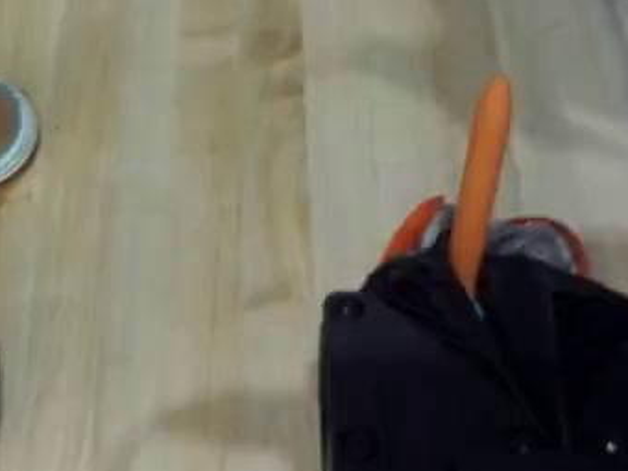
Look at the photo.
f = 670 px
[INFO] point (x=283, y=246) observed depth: 435 mm.
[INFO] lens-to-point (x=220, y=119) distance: 470 mm.
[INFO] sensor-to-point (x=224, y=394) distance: 406 mm.
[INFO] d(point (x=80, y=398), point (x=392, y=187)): 236 mm.
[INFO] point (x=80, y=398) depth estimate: 412 mm.
